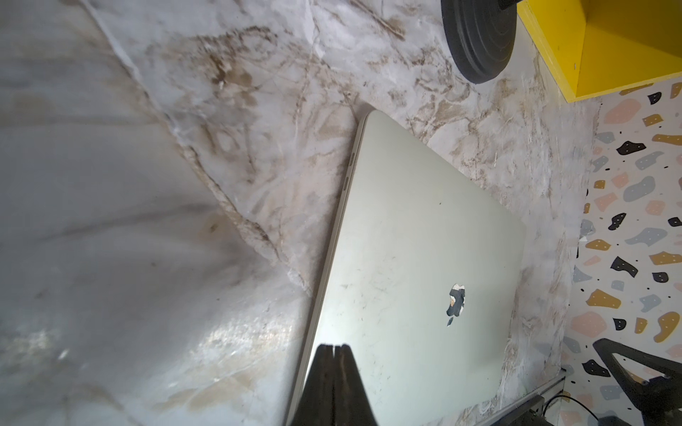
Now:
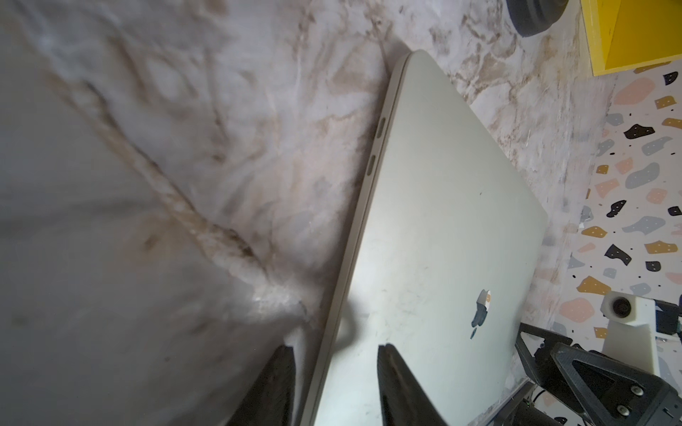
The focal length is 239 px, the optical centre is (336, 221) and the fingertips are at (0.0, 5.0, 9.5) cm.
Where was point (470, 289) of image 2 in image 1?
[442, 281]
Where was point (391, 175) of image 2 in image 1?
[361, 190]
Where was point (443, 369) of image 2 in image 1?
[422, 347]
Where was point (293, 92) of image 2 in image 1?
[293, 142]
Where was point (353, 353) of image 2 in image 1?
[336, 312]
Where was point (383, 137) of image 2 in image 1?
[353, 165]
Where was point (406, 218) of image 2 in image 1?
[374, 219]
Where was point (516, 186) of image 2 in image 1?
[482, 199]
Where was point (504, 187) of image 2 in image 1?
[468, 199]
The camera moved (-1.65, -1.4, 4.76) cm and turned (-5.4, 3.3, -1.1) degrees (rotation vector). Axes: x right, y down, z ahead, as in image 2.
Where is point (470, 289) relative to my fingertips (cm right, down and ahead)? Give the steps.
Same point in image 1: (442, 281)
Lens distortion: small
Without the rotation = (442, 281) rotated by (5.4, -3.3, 1.1) degrees = (423, 258)
Disparity in x = 423 - 470 = -47 px
Pixels from centre = 423 - 336 = 87 px
Depth = (focal length × move right - pixels from centre × move ahead) / disparity = (239 × (-1.65) - 87 × 4.76) / (-47) = (-394.35 - 414.12) / (-47) = -808.47 / (-47) = 17.2 cm
Right of the camera ≈ 9.7 cm
Down from the camera ≈ 4.6 cm
From the fingertips = (right, down, depth) - fingertips = (9.7, 4.6, 17.2) - (0.0, 5.0, 9.5) = (9.7, -0.4, 7.7) cm
Would the fingertips close on that exact spot? no
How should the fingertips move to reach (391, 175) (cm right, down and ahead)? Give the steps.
Same point in image 1: (361, 190)
Lens distortion: small
Without the rotation = (361, 190) rotated by (5.4, -3.3, 1.1) degrees = (348, 167)
Disparity in x = 348 - 391 = -43 px
Pixels from centre = 348 - 336 = 12 px
Depth = (focal length × move right - pixels from centre × move ahead) / disparity = (239 × (-1.65) - 12 × 4.76) / (-43) = (-394.35 - 57.12) / (-43) = -451.47 / (-43) = 10.5 cm
Right of the camera = (x - centre x) × depth / focal length = (391 - 336) × 10.5 / 239 = 2.4 cm
Down from the camera = (y - centre y) × depth / focal length = (175 - 221) × 10.5 / 239 = -2.0 cm
From the fingertips = (right, down, depth) - fingertips = (2.4, -2.0, 10.5) - (0.0, 5.0, 9.5) = (2.4, -7.0, 1.0) cm
Would the fingertips close on that exact spot? no
